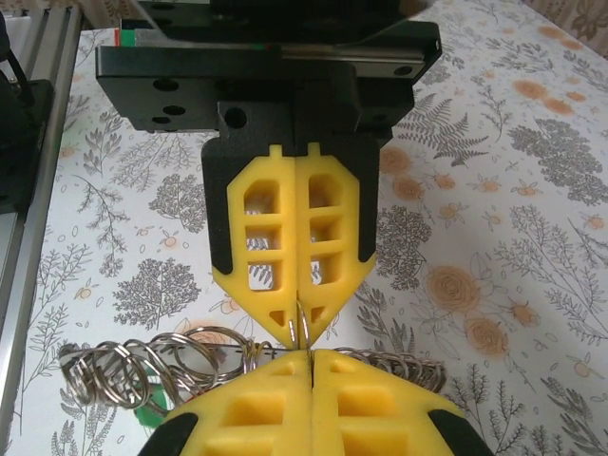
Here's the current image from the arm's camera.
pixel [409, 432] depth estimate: 0.058 m.
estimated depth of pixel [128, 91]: 0.102 m.
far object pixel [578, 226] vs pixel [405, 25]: Pixel [578, 226].
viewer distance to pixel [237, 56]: 0.102 m.
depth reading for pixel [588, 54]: 0.522 m.
